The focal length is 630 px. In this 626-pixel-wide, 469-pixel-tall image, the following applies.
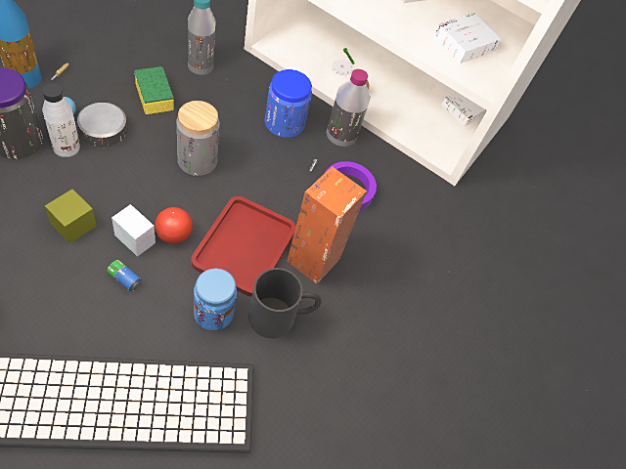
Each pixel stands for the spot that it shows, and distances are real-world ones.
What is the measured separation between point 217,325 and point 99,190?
1.109 ft

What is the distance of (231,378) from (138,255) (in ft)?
0.872

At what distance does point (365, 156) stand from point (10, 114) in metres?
0.635

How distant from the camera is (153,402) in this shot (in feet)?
2.987

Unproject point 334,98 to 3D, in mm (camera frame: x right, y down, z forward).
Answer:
(43, -279, 1293)

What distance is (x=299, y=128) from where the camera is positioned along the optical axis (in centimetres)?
122.5

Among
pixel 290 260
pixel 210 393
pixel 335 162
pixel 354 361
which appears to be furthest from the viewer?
pixel 335 162

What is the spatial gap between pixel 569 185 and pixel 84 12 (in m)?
1.075

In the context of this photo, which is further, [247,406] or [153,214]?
[153,214]

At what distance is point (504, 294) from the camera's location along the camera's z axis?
3.694 ft

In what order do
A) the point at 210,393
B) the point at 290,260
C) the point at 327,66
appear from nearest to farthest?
the point at 210,393, the point at 290,260, the point at 327,66

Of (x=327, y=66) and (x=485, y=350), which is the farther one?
(x=327, y=66)

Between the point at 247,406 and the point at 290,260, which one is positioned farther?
the point at 290,260

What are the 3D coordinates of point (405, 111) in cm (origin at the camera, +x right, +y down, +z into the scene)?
(19.1, -25.4, 130.6)

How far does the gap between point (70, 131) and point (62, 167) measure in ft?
0.234

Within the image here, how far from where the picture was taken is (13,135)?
3.455ft

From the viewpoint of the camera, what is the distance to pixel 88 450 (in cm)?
87.4

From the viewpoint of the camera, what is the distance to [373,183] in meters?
1.182

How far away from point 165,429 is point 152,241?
0.314m

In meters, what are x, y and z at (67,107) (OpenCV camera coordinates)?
(-0.409, -0.211, 1.049)

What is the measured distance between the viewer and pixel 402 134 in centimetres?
127.0

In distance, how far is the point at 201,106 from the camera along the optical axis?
1076 millimetres

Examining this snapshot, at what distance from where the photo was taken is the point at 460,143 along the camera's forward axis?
1.283m
